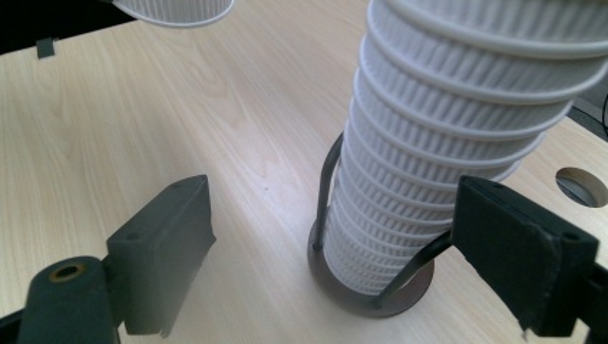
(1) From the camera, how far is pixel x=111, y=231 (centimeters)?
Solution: 28.3
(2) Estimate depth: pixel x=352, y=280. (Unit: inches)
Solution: 9.2
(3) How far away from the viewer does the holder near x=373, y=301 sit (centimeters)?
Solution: 23.7
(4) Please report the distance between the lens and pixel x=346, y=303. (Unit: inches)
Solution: 9.5
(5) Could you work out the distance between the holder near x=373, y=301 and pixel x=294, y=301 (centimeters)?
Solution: 6.2
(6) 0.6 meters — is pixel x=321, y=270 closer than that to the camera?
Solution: Yep.
